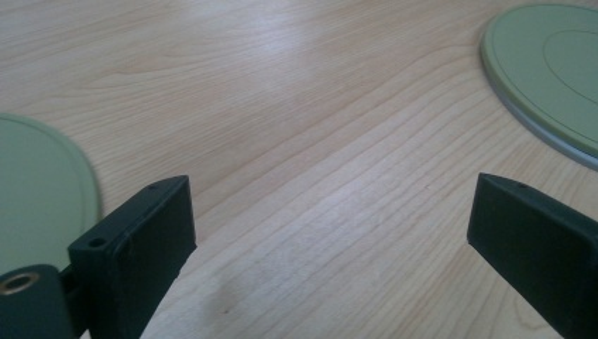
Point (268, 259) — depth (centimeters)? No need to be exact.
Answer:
13 centimetres.
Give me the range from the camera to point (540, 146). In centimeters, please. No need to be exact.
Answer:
18 centimetres.
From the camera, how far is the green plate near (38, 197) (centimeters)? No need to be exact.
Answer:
14 centimetres.
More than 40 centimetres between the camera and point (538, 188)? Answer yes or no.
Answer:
No.
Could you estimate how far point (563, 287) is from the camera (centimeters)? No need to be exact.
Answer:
7 centimetres.
